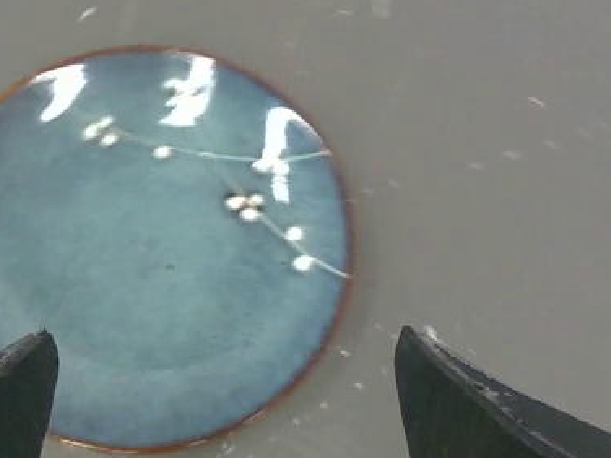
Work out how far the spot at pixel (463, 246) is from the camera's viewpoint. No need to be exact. 366 mm
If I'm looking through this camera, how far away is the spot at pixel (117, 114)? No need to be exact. 341 mm
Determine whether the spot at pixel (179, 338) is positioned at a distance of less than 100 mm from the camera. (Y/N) N
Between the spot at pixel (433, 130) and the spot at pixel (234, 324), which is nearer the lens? the spot at pixel (234, 324)
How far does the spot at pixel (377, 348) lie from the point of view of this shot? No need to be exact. 338 mm
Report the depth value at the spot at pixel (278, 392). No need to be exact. 294 mm
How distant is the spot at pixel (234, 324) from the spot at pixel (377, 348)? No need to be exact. 78 mm
